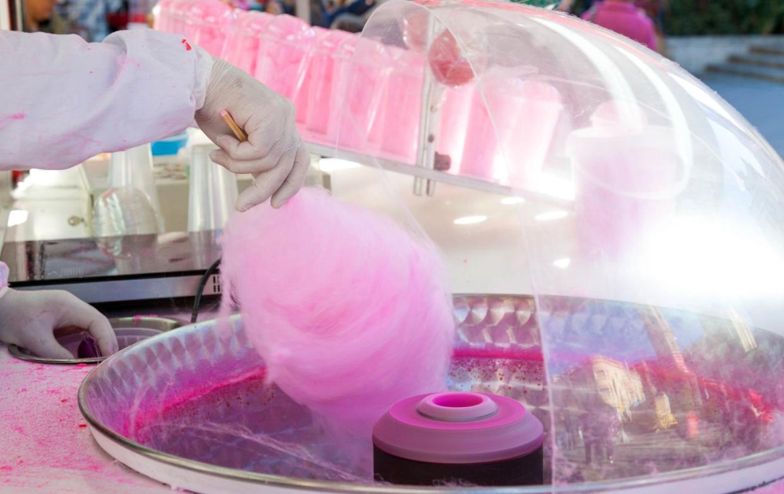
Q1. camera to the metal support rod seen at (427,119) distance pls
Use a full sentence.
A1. Along the camera's viewing axis, the metal support rod seen at (427,119) is 83.5 inches out.

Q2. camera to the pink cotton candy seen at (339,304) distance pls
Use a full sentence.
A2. Along the camera's viewing axis, the pink cotton candy seen at (339,304) is 62.5 inches out.

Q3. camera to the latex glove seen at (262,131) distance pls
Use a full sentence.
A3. Along the camera's viewing axis, the latex glove seen at (262,131) is 56.5 inches out.

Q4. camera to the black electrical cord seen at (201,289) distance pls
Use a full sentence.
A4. Along the camera's viewing axis, the black electrical cord seen at (201,289) is 77.5 inches out.

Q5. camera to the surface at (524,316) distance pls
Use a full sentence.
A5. Along the camera's viewing axis, the surface at (524,316) is 71.7 inches out.

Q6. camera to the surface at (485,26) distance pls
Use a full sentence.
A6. Along the camera's viewing axis, the surface at (485,26) is 60.8 inches out.

